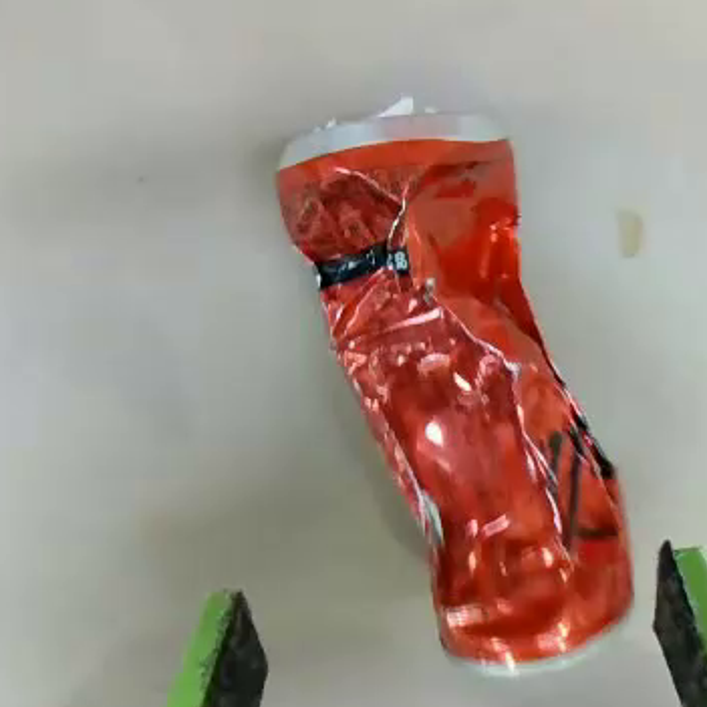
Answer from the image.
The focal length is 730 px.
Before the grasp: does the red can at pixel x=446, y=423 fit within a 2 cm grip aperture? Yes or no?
No
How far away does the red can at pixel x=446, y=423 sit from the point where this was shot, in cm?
15.5 cm
